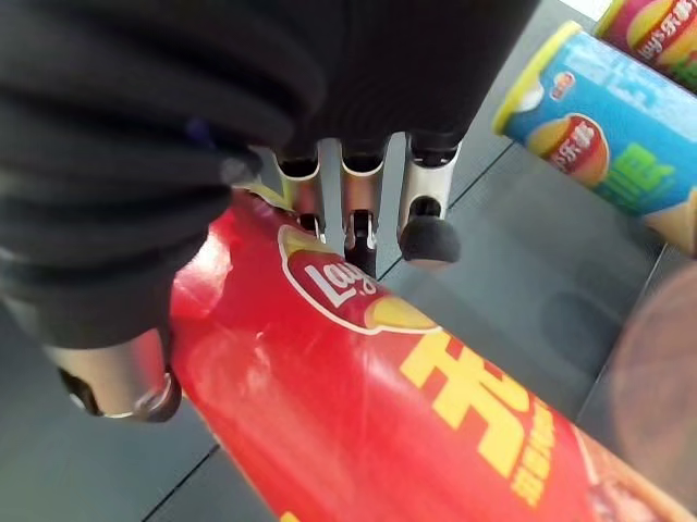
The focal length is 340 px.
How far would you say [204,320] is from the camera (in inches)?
3.65

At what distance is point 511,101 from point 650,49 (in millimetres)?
166

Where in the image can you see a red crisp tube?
(358, 424)

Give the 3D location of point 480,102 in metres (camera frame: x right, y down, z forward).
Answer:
(0.036, -0.042, 0.082)

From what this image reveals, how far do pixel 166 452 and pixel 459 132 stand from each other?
31.3 cm

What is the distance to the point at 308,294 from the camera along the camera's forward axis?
96 millimetres

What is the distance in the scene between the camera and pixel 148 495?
0.268m

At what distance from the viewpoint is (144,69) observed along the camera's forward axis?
45 mm

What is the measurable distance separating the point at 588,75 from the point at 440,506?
0.687ft

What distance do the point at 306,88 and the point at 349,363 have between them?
0.059 meters

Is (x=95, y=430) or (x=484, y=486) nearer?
(x=484, y=486)

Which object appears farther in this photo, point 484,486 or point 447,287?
point 447,287

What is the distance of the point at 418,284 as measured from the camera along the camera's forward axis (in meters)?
0.364

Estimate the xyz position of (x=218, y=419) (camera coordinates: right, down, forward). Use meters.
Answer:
(-0.028, 0.035, 0.084)

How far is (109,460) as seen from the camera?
0.903ft

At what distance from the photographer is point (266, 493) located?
7.8 centimetres

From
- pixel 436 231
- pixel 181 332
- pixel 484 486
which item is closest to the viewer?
pixel 484 486

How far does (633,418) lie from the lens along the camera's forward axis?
21.8 cm
